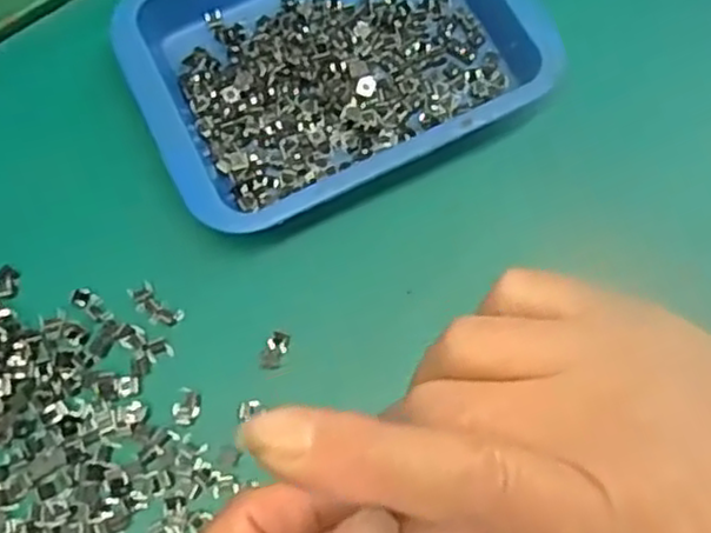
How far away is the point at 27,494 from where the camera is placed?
0.288 meters

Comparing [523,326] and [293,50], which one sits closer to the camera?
[523,326]

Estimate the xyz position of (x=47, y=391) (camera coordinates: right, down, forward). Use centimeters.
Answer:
(-11.0, 4.4, 29.7)

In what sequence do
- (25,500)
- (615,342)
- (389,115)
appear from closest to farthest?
1. (615,342)
2. (25,500)
3. (389,115)

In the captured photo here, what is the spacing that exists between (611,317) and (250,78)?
0.189 meters

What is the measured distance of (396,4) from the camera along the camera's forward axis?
0.339 meters

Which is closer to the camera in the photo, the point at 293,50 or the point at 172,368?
the point at 172,368

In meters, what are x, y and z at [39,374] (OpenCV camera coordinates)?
(-0.113, 0.039, 0.299)

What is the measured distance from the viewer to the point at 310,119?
1.058 feet

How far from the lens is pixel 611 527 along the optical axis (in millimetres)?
163

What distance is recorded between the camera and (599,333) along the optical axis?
0.649ft

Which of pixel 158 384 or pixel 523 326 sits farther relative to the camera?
pixel 158 384

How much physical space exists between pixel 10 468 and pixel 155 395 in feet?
0.178

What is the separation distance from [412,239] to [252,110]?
9.1 cm

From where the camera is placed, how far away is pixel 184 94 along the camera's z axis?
13.05 inches

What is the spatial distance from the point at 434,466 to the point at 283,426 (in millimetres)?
30

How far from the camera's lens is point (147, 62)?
316 millimetres

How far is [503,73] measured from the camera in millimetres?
328

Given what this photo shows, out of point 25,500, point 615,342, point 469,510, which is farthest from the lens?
point 25,500

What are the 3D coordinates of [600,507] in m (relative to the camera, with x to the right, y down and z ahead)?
(0.049, 0.048, 0.163)

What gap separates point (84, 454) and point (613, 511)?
195mm

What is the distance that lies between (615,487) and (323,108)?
0.665 ft

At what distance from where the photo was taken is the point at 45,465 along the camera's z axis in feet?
0.957
